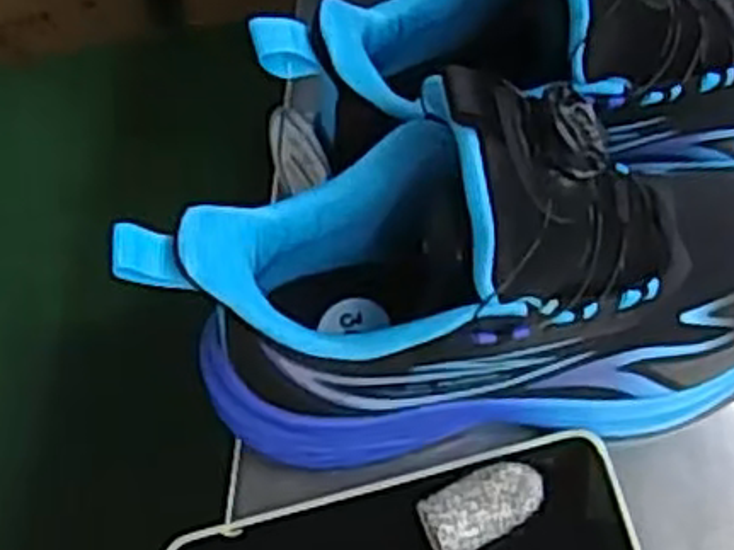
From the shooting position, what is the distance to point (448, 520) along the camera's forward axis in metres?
0.366

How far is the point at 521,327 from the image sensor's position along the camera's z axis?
32.8 centimetres

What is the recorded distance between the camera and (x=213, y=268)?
13.08 inches

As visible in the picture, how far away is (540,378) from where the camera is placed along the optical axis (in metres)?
0.367

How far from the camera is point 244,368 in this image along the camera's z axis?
14.88 inches

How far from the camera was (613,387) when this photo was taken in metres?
0.374

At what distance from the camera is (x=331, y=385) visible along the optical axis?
353mm

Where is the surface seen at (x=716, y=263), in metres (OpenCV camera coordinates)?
(0.121, -0.004, 0.368)

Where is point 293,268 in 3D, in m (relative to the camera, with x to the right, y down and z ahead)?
(-0.025, -0.002, 0.395)

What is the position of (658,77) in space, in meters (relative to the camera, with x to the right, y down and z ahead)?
(0.100, -0.067, 0.366)

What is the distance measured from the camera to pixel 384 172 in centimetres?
35.9

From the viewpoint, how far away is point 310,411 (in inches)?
14.83
